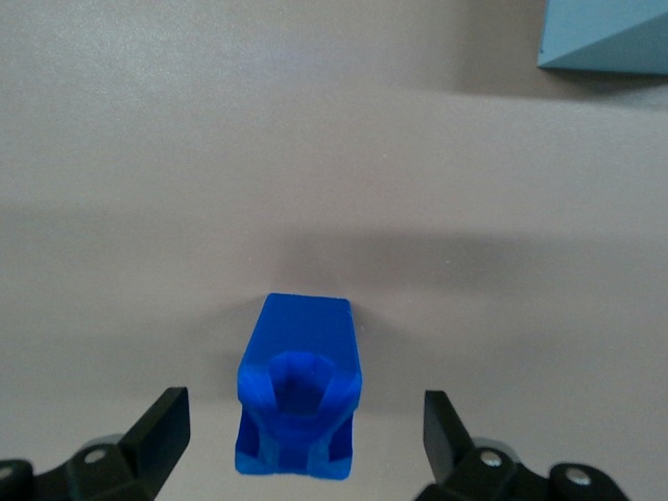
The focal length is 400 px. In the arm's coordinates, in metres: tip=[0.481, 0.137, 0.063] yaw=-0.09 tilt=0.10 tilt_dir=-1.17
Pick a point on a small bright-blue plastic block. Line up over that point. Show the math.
Small bright-blue plastic block: pixel (300, 373)
Spot straight below the gripper: (313, 389)
Gap right in the image ≈ -0.004 m
Gap up in the image ≈ 0.005 m
Image right, in the arm's axes = (cos(yaw), sin(yaw)) = (cos(-0.09), sin(-0.09)) = (0.996, -0.090)
Image up, in the arm's axes = (-sin(yaw), cos(yaw)) = (0.090, 0.996)
Move = gap right × image right + gap up × image up = -0.004 × (0.996, -0.090) + 0.005 × (0.090, 0.996) = (-0.004, 0.005) m
New position = tip + move = (0.481, 0.137) + (-0.004, 0.005) = (0.477, 0.142) m
Length of the move = √((-0.004)² + 0.005²) = 0.006 m
Lined up before the move (within 0.02 m)? 0.006 < 0.02, so yes
